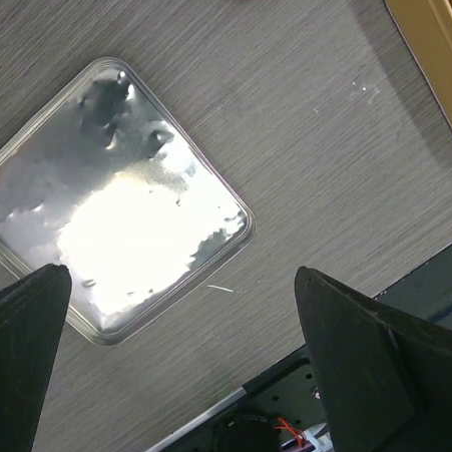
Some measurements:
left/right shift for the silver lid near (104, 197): 65 millimetres left
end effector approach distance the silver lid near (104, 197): 142 millimetres
